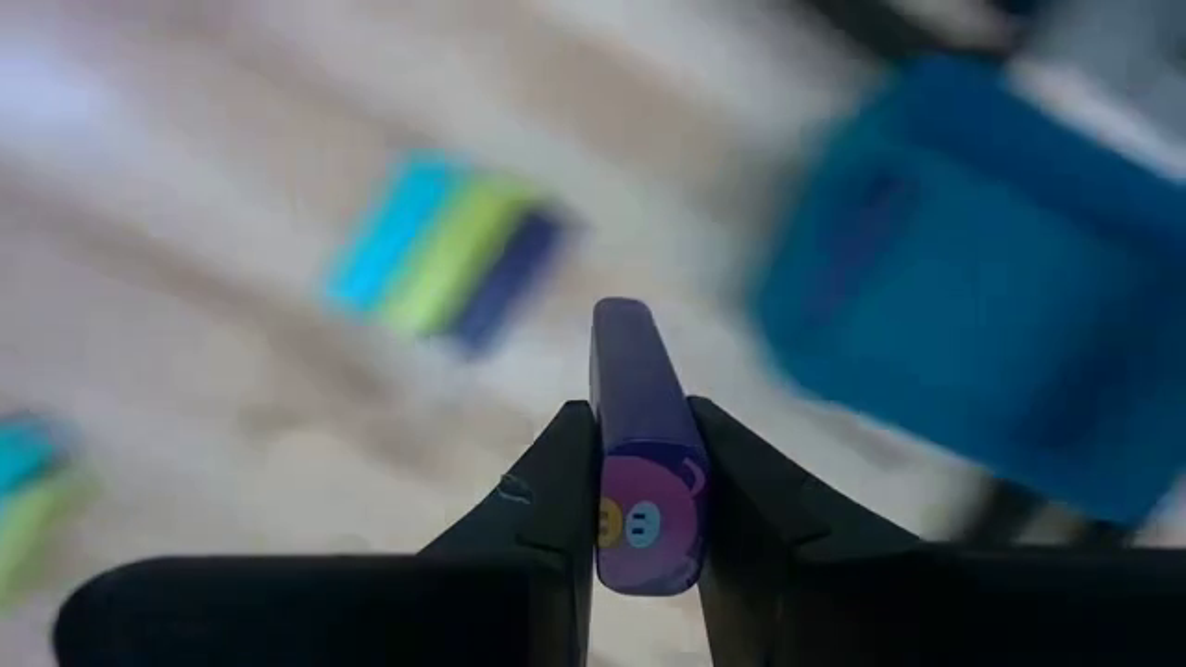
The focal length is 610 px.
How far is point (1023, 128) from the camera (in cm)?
21.8
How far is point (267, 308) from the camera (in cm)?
26.8
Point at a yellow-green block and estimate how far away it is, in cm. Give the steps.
Position in the image: (458, 251)
Opposite edges: (402, 331), (508, 179)
Size in the image = sqrt((508 - 402)^2 + (331 - 179)^2) = 185 px
True size: about 8.3 cm
Distance from the camera = focal length * true size / size in the image = 610 * 8.3 / 185 = 27.4 cm
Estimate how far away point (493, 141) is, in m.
0.261
